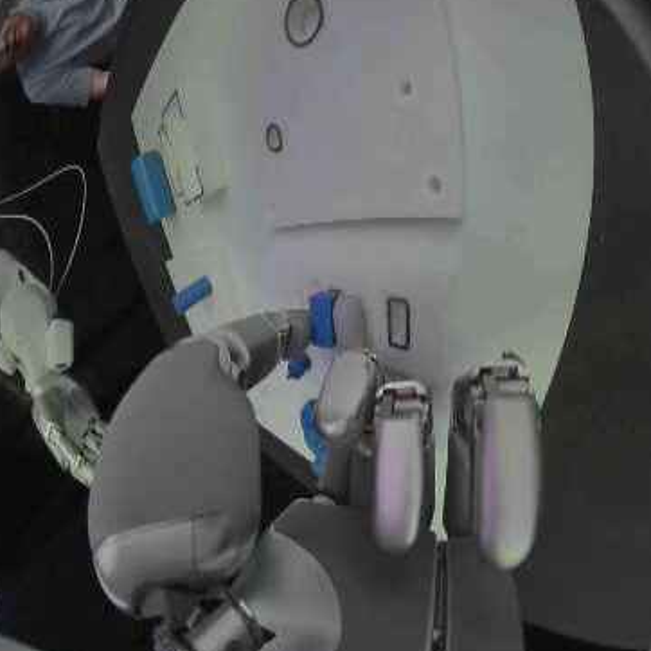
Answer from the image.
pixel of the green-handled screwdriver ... not visible
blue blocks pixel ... (151,182)
